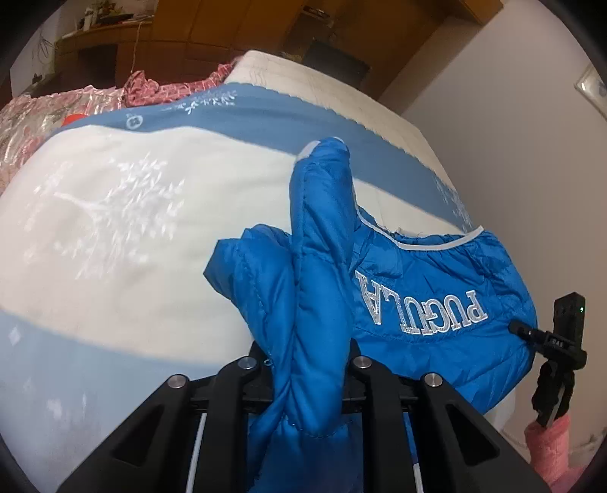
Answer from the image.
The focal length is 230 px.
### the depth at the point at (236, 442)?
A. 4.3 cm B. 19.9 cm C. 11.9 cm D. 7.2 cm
A.

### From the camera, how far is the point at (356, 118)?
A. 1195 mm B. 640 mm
B.

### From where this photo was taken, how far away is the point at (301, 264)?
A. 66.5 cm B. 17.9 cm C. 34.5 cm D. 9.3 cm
D.

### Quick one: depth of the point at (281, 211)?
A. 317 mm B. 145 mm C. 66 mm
A.

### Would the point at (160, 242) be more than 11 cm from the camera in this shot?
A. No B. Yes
B.

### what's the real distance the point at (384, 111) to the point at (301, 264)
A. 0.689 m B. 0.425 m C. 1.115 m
C.

